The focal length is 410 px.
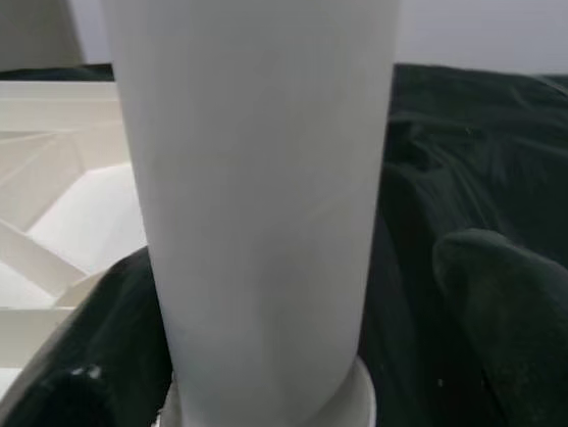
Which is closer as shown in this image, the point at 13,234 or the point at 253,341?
the point at 253,341

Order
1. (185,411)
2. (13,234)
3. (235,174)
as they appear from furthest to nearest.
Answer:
1. (13,234)
2. (185,411)
3. (235,174)

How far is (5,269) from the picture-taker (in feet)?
0.677

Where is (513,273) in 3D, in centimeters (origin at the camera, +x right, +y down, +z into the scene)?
(4.0, 1.0, 7.2)

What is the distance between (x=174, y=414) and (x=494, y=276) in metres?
0.065

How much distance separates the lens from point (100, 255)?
21.4cm

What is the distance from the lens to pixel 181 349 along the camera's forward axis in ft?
0.218

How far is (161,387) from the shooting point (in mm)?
68

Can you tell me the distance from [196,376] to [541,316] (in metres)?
0.055

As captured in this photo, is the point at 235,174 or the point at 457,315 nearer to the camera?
the point at 235,174

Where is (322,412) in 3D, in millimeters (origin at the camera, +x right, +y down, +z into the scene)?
(7, 34, 71)

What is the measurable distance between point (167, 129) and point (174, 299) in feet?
0.084

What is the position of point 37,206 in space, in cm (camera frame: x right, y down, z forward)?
(-15.7, -0.4, 26.2)

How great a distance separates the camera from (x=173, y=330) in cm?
6.6

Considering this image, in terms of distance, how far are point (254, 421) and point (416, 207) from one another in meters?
0.200

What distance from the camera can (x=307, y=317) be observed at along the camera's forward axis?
0.198 feet

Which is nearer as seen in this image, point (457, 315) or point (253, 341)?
point (253, 341)

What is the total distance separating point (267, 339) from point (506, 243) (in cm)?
5.3

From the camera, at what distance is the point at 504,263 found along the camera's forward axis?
0.246 ft

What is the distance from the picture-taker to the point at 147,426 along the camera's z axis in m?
0.064

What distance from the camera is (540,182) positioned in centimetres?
27.8

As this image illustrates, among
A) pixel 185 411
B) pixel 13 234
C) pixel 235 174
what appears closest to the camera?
pixel 235 174
